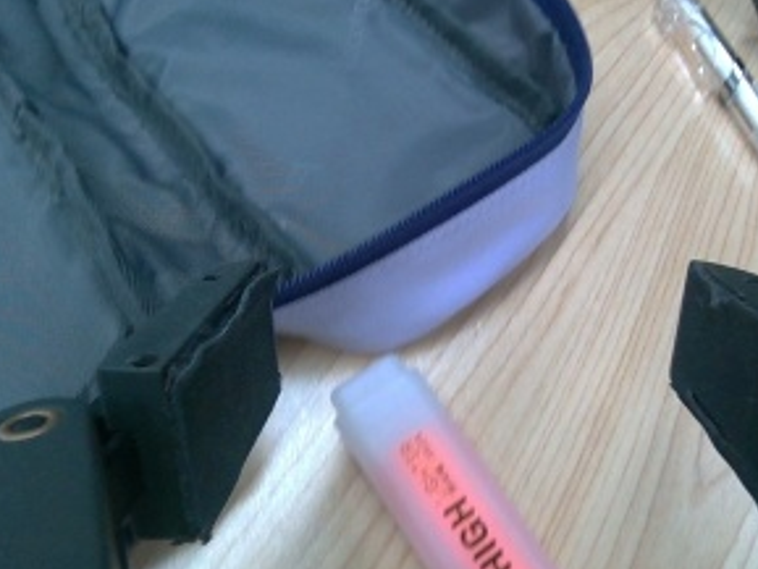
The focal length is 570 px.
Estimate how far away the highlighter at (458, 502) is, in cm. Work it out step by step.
Physical size: about 2.5 cm
Endpoints: (406, 540), (492, 479)
Apparent size = sqrt((492 - 406)^2 + (540 - 479)^2) = 105 px
Depth = focal length * physical size / apparent size = 570 * 2.5 / 105 = 13.6 cm
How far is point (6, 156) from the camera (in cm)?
13.8
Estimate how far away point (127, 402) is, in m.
0.07
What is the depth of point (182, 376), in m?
0.07
